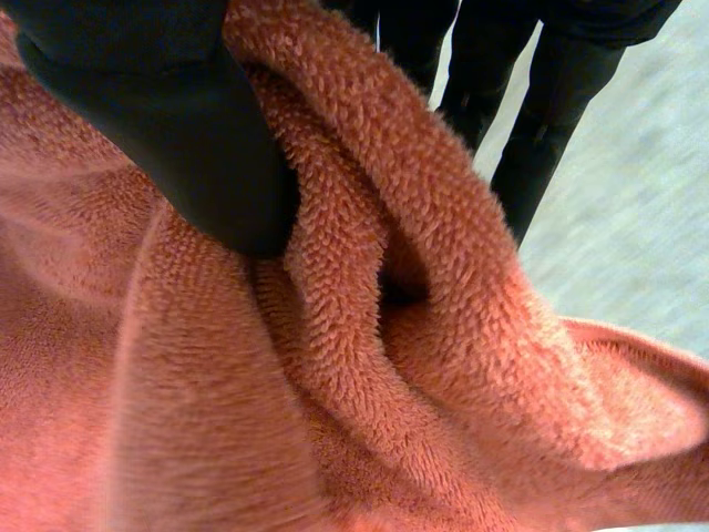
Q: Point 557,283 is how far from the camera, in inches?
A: 22.9 inches
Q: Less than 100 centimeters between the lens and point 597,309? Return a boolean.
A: True
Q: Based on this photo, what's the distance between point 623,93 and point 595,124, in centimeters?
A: 4.5 centimeters
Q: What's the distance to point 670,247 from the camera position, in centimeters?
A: 51.7 centimeters
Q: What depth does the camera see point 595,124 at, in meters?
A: 0.546 meters
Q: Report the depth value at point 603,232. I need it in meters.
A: 0.552 meters
